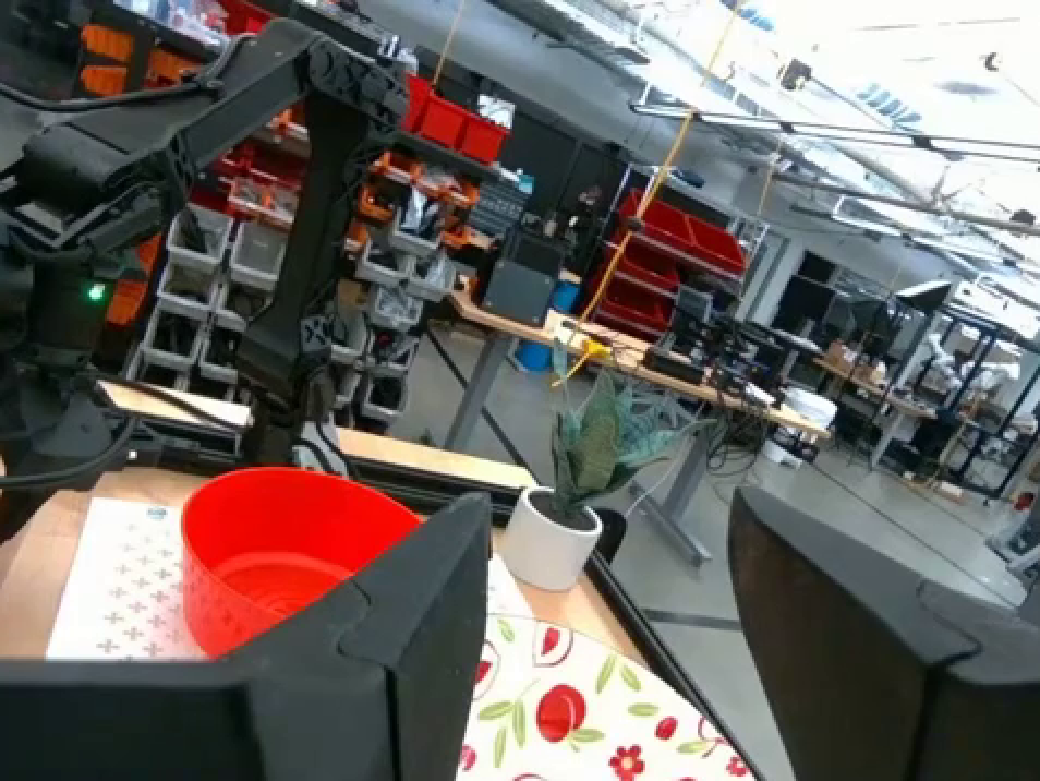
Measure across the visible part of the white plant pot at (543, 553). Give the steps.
Physical size ≈ 9.2 cm
Opposite edges: (509, 523), (588, 560)
Size in the image = sqrt((588 - 509)^2 + (560 - 523)^2) = 87 px
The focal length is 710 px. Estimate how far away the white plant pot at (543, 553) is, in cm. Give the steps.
Distance = focal length * physical size / size in the image = 710 * 9.2 / 87 = 75.1 cm
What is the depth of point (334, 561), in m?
0.363
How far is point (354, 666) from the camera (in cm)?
5.7
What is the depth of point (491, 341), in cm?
276.6
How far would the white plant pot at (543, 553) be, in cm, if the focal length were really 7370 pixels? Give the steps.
Distance = focal length * physical size / size in the image = 7370 * 9.2 / 87 = 779.4 cm
